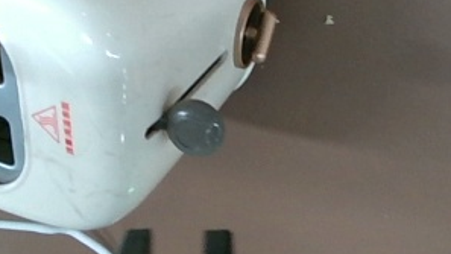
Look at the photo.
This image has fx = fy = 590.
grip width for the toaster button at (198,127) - 2.3 cm
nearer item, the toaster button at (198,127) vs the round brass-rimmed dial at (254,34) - the toaster button
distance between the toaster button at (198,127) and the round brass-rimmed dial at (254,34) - 9.9 cm
